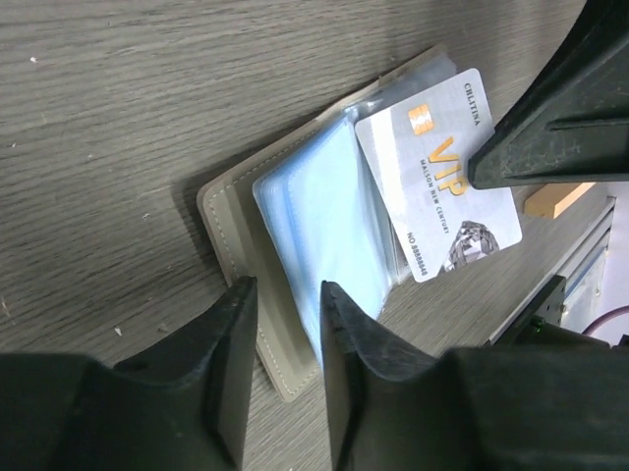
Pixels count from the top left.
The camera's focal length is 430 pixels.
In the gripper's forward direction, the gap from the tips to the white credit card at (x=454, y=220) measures 4.7 centimeters.
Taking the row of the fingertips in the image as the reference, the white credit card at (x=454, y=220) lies above it.
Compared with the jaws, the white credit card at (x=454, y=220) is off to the right.
